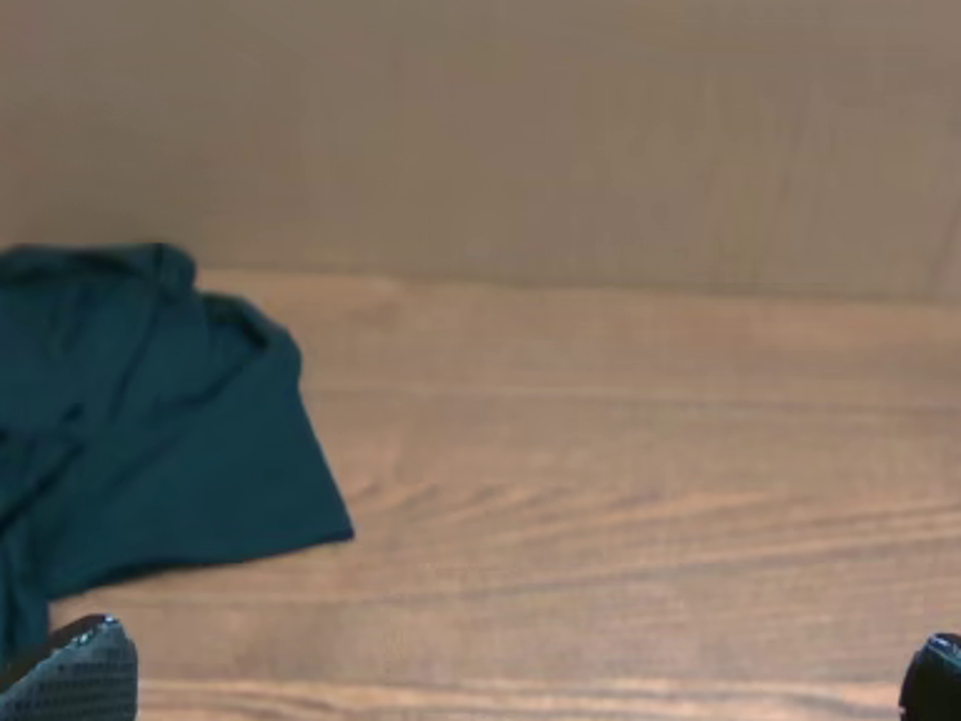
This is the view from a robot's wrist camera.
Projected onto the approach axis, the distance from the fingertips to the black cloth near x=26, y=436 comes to 266 millimeters.
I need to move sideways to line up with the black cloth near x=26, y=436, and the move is 242 millimeters to the left.
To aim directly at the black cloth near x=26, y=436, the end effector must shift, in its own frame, down.
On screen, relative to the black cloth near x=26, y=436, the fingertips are lower.
